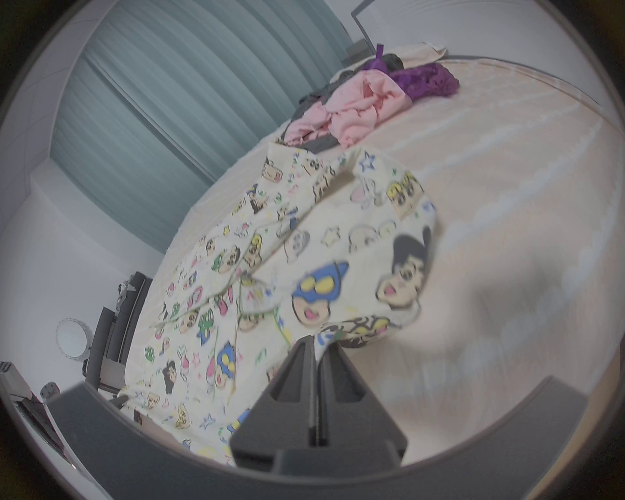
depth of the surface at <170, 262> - 0.66 meters
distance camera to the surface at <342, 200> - 0.19 meters
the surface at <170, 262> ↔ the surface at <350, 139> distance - 0.88 meters
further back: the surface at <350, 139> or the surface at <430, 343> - the surface at <350, 139>
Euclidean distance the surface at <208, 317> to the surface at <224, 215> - 0.33 meters
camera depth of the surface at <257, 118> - 1.15 meters
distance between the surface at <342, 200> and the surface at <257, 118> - 1.51 meters
